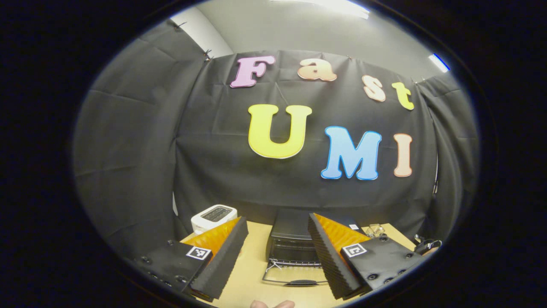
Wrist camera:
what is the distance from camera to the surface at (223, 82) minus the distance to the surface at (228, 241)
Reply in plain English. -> With the surface at (228, 241) set to zero depth, the surface at (223, 82) sits at 70.3 centimetres.
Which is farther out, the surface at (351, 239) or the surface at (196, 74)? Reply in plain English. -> Comparing how far the surface at (351, 239) and the surface at (196, 74) are from the camera, the farther is the surface at (196, 74).
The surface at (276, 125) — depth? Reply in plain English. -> The surface at (276, 125) has a depth from the camera of 74.6 centimetres.
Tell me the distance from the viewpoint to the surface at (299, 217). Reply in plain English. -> The camera is separated from the surface at (299, 217) by 50.8 centimetres.
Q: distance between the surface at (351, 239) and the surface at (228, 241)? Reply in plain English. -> The estimated distance from the surface at (228, 241) to the surface at (351, 239) is 10.3 centimetres.
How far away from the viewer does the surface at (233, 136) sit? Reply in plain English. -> The camera is separated from the surface at (233, 136) by 76.5 centimetres.
